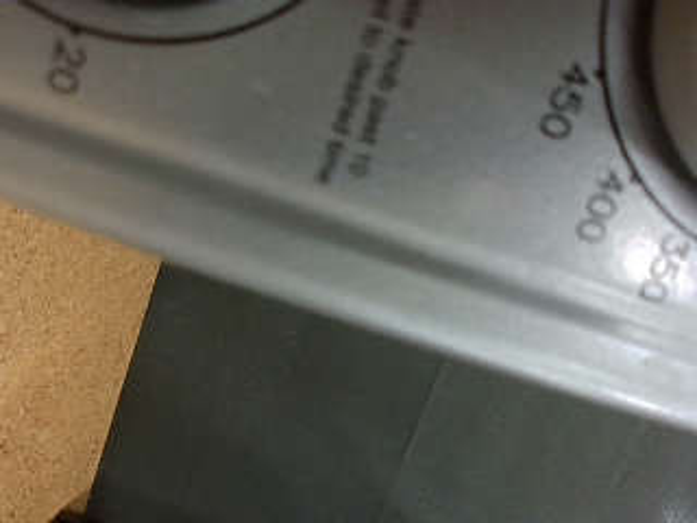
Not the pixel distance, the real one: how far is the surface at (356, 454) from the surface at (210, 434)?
The distance is about 9.9 cm.
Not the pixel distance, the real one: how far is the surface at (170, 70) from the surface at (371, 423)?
The distance is about 39.1 cm.
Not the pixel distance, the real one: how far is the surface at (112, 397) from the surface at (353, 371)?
The distance is about 16.0 cm.
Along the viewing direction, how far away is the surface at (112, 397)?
The camera is 43.8 cm from the surface at (112, 397).
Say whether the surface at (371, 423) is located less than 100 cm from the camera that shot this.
yes
